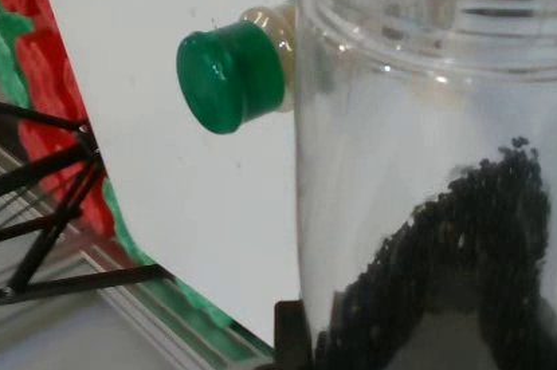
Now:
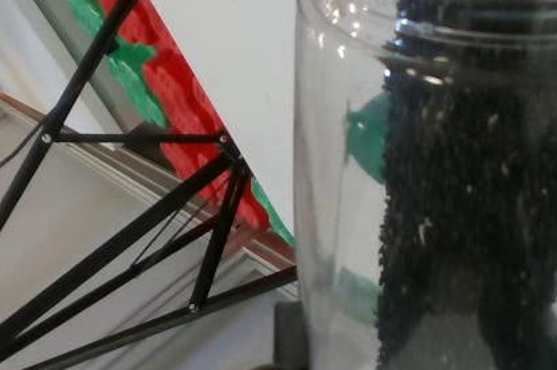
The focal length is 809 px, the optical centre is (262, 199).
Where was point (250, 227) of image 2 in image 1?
[93, 231]
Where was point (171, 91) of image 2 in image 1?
[40, 72]
